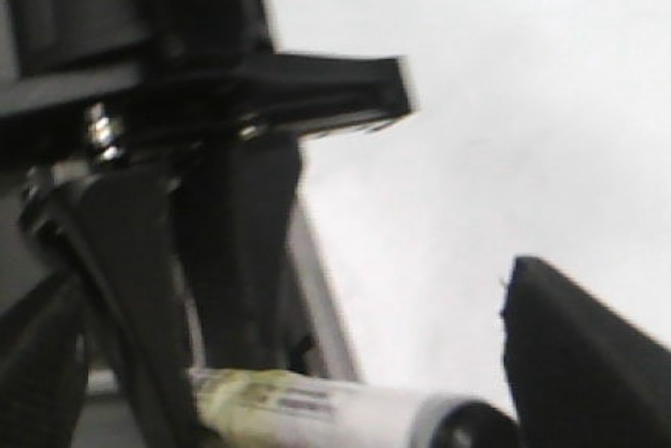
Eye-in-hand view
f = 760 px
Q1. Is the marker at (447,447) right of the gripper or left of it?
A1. Right.

